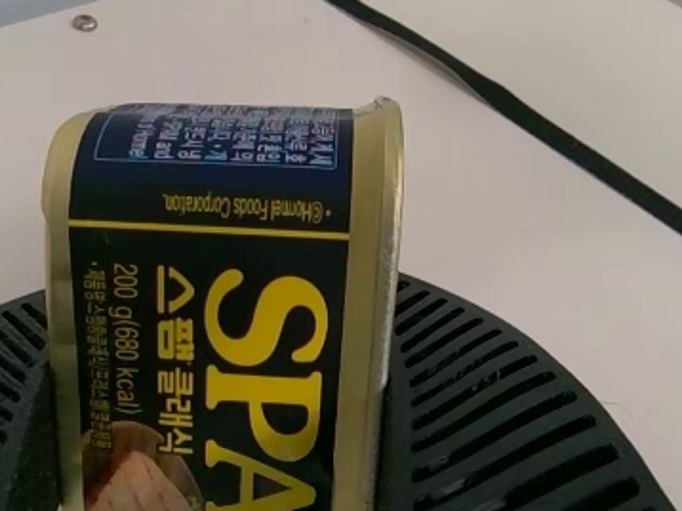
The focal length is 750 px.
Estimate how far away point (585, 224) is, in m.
0.39
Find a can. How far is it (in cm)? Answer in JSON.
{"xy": [223, 239], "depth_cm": 9.8}
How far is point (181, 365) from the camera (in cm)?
10.3
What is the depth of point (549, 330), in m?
0.34
